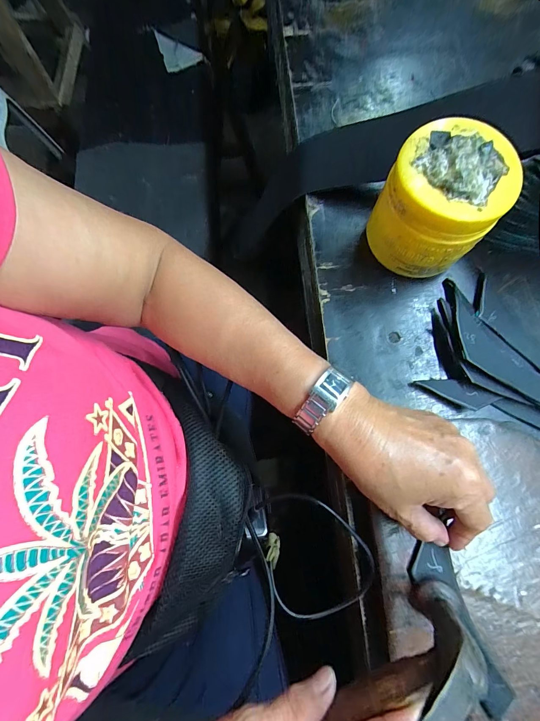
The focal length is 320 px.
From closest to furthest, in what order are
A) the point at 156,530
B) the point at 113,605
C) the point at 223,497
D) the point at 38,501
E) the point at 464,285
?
1. the point at 38,501
2. the point at 113,605
3. the point at 156,530
4. the point at 223,497
5. the point at 464,285

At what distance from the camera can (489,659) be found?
23.0cm

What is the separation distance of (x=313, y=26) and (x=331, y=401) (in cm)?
45.6

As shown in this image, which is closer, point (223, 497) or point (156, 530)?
point (156, 530)

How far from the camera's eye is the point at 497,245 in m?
0.318

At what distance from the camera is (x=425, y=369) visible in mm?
303

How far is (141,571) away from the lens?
221 millimetres

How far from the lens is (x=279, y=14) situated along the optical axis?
38.2cm

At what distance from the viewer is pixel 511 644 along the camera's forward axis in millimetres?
237

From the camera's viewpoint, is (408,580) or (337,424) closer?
(337,424)

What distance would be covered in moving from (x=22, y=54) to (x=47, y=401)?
5.786 feet

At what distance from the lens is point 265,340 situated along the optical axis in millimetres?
239

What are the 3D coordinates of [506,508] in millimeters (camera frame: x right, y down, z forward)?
(189, 118, 257)

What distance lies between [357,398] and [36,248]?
216mm

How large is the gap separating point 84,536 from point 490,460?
0.297 m

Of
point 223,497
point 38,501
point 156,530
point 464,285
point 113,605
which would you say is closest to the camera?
point 38,501

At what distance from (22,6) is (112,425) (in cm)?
247.0

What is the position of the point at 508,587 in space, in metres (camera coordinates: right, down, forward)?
(0.181, 0.173, 0.244)

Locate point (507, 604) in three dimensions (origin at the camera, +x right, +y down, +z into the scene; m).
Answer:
(0.179, 0.183, 0.242)

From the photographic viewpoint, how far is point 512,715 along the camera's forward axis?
226 millimetres

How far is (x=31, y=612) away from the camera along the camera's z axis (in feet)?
0.476

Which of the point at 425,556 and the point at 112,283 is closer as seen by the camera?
the point at 112,283

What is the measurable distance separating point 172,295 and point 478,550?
0.309 meters
